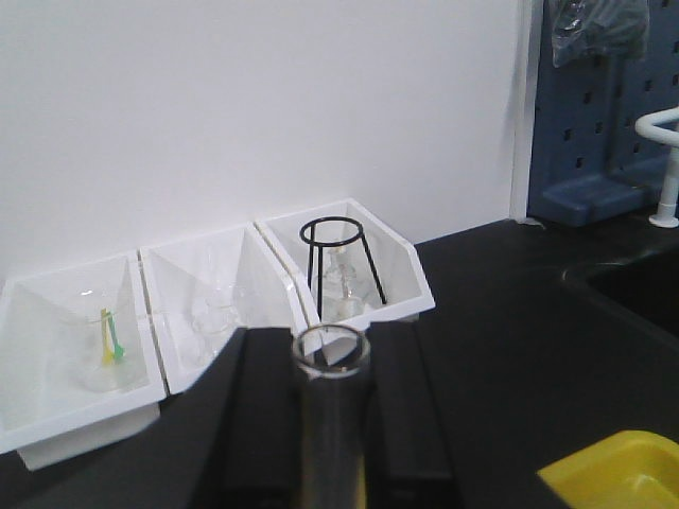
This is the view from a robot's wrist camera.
quick q: the spot at <199, 134> under 44 centimetres from the cam?
(A) No (B) Yes
(A) No
What depth would a depth sensor at the camera report for the spot at <184, 270>?
(A) 46.0 centimetres (B) 73.5 centimetres
(B) 73.5 centimetres
How far is the spot at <64, 215> from me, looking through this camera?
(A) 65.8 centimetres (B) 106.2 centimetres (C) 276.2 centimetres (D) 171.2 centimetres
(A) 65.8 centimetres
